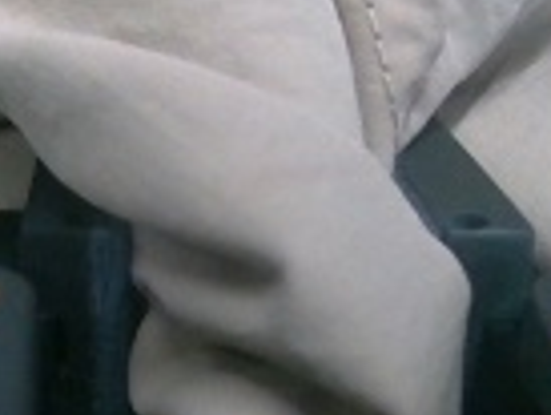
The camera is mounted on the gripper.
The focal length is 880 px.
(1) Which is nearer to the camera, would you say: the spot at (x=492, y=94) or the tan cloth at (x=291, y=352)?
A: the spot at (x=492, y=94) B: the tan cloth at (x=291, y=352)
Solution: B
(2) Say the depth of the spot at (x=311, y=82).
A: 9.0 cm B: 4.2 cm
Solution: A
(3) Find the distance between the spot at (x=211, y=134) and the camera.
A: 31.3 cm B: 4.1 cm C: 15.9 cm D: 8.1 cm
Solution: D
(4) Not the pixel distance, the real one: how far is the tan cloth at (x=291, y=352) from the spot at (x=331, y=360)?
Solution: 0.4 cm.
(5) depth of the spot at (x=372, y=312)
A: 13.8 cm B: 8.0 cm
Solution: B
